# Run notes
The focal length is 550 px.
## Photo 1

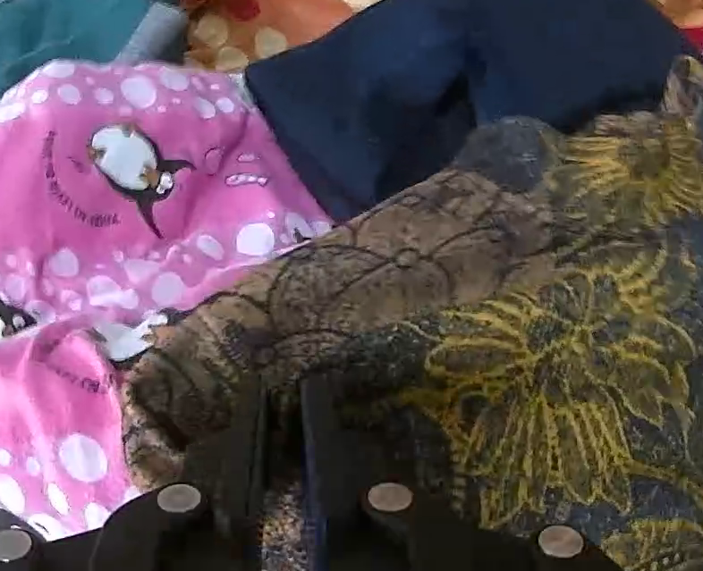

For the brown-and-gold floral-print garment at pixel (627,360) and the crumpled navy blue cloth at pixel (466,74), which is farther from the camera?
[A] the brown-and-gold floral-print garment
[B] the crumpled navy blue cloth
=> B
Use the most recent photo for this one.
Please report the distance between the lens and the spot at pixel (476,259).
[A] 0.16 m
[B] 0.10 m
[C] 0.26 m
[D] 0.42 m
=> A
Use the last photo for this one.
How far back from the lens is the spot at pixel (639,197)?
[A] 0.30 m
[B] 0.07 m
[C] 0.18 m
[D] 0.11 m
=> C
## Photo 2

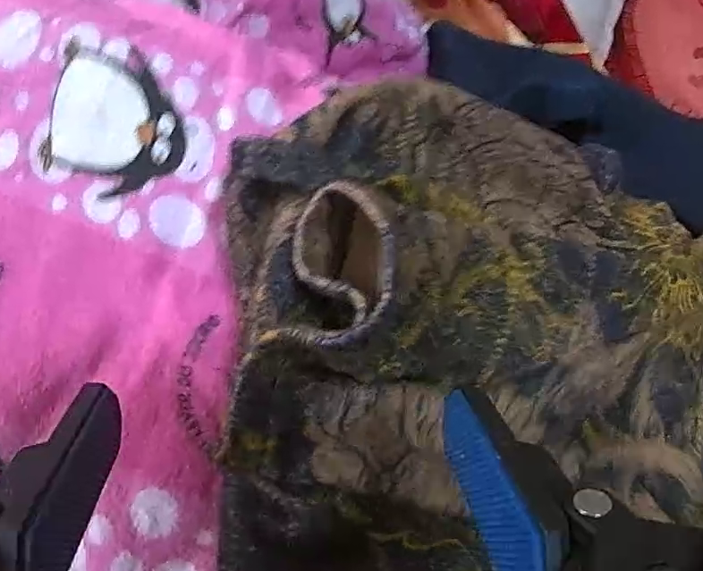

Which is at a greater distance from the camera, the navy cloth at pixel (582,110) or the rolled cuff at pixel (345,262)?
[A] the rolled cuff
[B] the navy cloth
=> B
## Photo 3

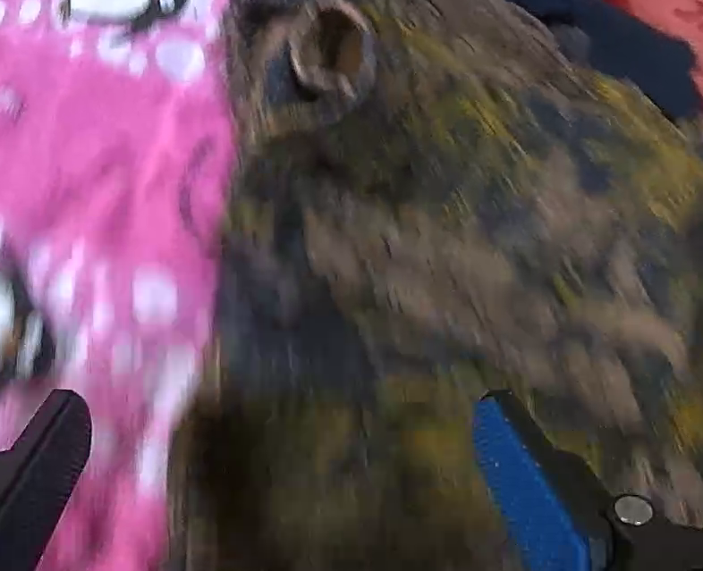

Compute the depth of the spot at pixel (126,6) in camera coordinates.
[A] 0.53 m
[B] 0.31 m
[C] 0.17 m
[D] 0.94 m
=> C
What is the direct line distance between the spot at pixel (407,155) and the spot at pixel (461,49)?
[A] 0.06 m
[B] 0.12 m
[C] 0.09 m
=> A
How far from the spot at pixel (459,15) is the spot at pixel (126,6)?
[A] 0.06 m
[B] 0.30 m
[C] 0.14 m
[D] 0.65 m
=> C
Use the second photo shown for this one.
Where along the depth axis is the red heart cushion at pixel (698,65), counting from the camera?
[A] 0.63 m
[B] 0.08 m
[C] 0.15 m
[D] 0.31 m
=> A
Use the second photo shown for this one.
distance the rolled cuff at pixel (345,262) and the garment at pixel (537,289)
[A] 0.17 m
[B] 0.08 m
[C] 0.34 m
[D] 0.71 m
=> B
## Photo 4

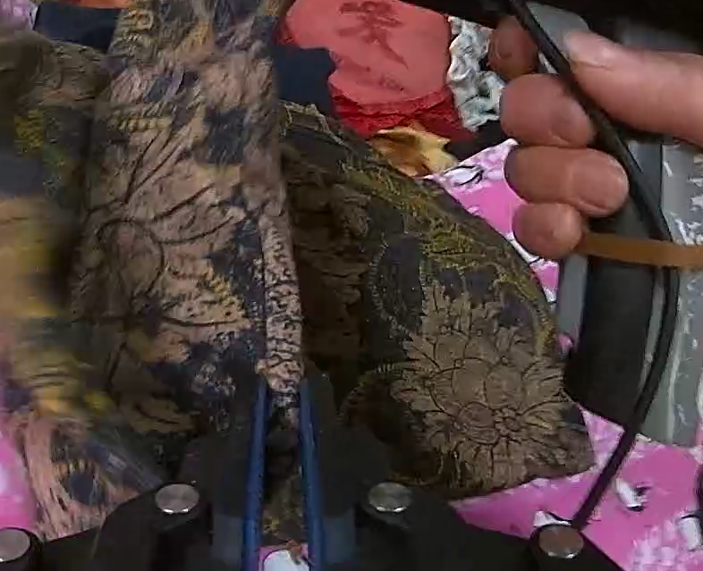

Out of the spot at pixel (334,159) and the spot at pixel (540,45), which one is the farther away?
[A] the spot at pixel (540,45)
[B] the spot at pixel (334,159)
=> B
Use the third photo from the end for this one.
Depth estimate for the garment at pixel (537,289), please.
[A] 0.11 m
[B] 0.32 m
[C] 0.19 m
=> C
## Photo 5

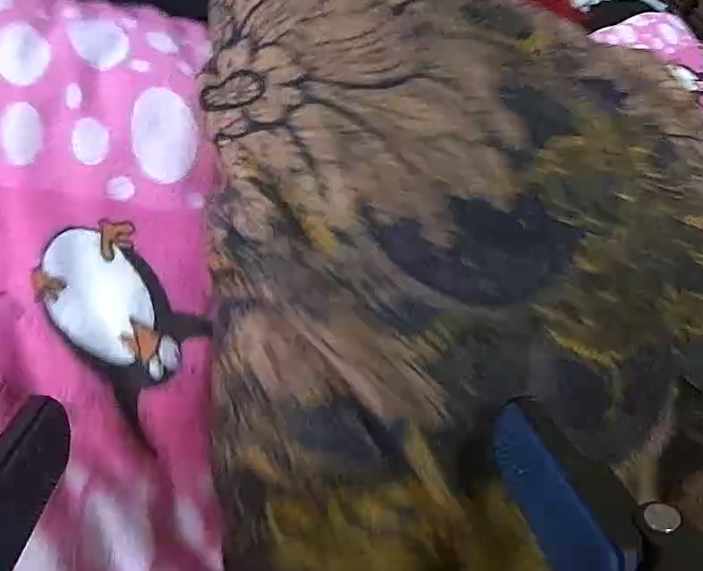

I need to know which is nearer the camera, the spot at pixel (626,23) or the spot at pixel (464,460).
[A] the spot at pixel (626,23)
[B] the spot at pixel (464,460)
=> B
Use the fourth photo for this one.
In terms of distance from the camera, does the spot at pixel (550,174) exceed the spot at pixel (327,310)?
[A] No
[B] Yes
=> A
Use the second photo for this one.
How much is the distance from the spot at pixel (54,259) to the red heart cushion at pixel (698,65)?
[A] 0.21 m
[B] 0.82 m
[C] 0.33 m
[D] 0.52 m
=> B
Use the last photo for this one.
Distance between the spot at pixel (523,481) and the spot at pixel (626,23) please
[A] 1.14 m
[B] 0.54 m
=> B
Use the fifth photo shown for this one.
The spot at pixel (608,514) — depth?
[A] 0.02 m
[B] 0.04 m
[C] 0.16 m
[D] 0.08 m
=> D
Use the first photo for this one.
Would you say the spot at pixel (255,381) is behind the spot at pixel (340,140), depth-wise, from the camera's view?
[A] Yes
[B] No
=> B
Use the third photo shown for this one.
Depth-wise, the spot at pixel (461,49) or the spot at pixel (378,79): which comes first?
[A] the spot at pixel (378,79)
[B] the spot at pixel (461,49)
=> A
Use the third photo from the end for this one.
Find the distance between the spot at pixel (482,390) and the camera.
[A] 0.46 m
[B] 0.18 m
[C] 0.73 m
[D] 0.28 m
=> B
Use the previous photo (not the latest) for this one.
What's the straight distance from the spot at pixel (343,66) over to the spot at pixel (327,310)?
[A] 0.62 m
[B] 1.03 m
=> A
